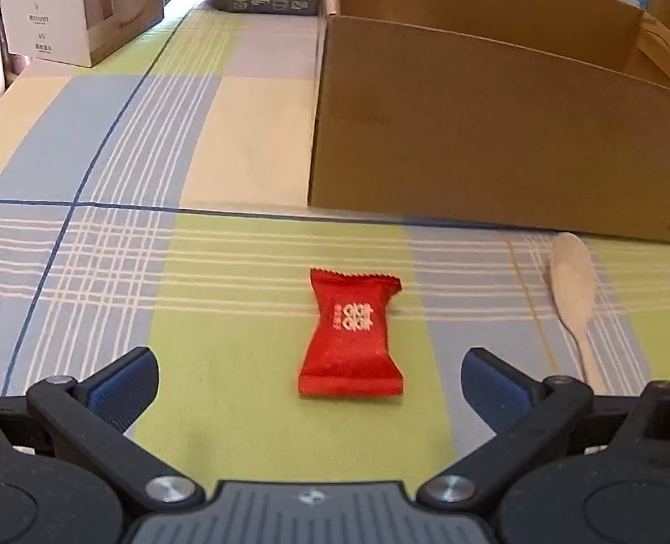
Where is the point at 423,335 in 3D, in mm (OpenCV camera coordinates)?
(47, 34, 253)

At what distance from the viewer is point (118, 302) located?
0.238 meters

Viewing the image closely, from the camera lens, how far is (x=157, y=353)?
22.3cm

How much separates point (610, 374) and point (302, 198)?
0.225m

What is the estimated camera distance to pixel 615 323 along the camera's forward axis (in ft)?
0.893

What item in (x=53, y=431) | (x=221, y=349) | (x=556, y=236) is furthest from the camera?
(x=556, y=236)

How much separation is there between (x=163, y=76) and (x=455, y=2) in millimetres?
277

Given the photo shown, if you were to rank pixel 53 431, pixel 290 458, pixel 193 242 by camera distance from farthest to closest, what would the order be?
1. pixel 193 242
2. pixel 290 458
3. pixel 53 431

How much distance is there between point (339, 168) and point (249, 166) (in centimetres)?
7.9

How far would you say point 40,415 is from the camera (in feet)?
0.255

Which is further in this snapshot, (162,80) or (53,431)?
(162,80)

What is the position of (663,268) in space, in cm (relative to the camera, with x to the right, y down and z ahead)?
(25.9, 0.3, 31.1)

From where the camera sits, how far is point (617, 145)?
0.828 ft

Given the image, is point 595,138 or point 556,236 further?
point 556,236

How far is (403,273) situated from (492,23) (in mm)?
283

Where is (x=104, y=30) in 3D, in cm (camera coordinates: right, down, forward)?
(-22.0, -22.9, 37.5)

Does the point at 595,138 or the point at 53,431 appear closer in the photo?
the point at 53,431

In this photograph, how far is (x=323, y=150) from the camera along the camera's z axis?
0.864 feet

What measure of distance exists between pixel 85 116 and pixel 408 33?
10.70 inches

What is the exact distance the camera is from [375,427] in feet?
0.701

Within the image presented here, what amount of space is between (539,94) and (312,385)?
0.623ft

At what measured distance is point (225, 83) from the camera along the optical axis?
1.271 ft

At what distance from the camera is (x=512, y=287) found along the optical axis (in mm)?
283
